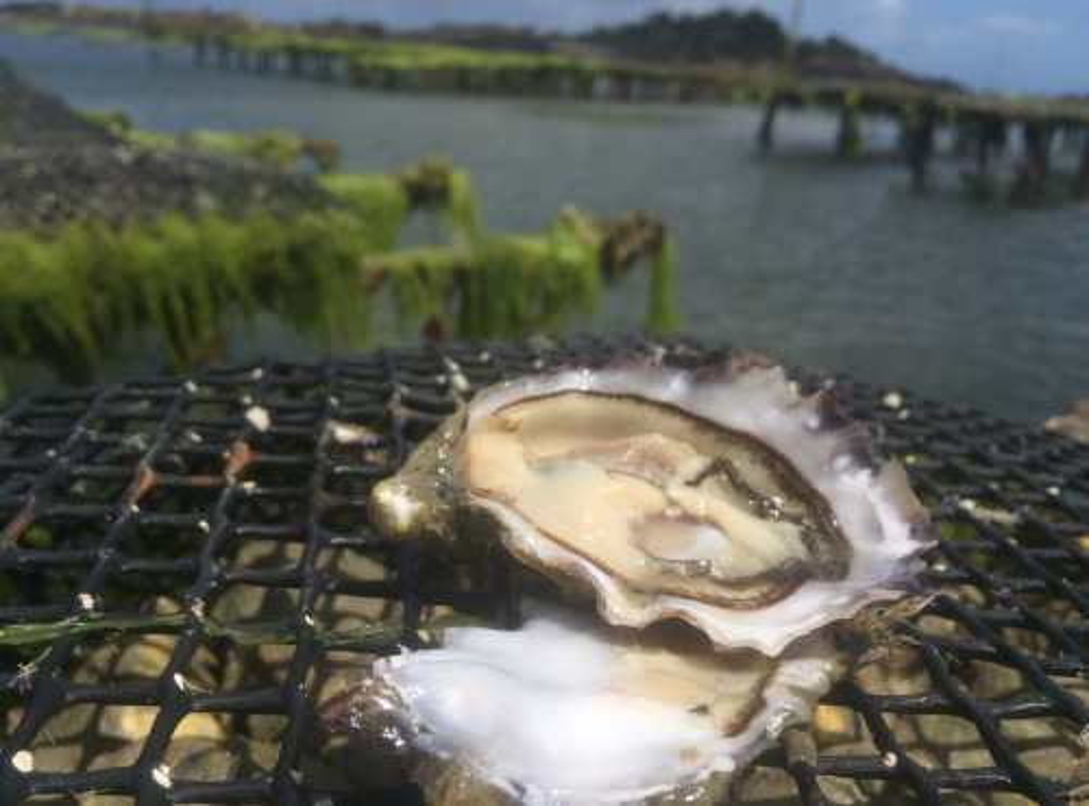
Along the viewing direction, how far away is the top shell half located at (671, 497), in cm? 15.8 centimeters.
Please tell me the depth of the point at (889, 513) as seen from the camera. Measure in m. 0.156 meters.
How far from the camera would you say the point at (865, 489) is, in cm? 15.7 centimeters.
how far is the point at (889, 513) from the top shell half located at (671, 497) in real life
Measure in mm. 35 millimeters.
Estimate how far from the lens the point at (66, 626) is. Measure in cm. 15.0 centimeters.
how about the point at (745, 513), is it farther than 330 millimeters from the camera No.
